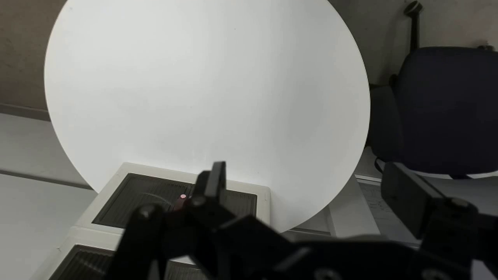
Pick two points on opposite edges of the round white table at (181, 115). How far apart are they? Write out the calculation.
Real span ≈ 92.8 cm
Edge pixels: (50, 115), (369, 115)
Span in pixels = 369 - 50 = 319 px
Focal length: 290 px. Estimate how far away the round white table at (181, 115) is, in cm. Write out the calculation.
Distance from the camera = focal length * real span / span in pixels = 290 * 92.8 / 319 = 84.4 cm
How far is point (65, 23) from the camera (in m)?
0.716
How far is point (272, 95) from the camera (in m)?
0.765
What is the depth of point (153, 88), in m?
0.778
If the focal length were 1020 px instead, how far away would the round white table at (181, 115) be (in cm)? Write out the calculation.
Distance from the camera = focal length * real span / span in pixels = 1020 * 92.8 / 319 = 296.7 cm
